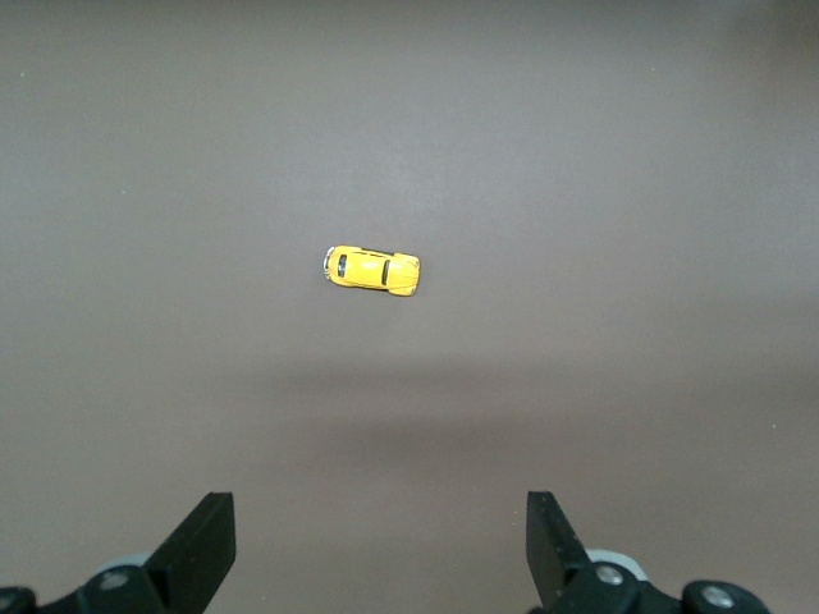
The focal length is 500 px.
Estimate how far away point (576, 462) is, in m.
0.617
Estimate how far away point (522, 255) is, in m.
0.591
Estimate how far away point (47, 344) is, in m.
0.598
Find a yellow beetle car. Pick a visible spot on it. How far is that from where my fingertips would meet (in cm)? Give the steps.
Where the fingertips would meet: at (382, 500), depth ≈ 16.4 cm
Yellow beetle car: at (353, 267), depth ≈ 56.1 cm
Forward = object depth - fingertip depth = 56.1 - 16.4 = 39.7 cm
Right of the fingertips ≈ -5.7 cm
Down from the fingertips ≈ -11.3 cm
Straight-line distance = √(forward² + right² + down²) = √(39.7² + (-5.7)² + (-11.3)²) = 41.7 cm
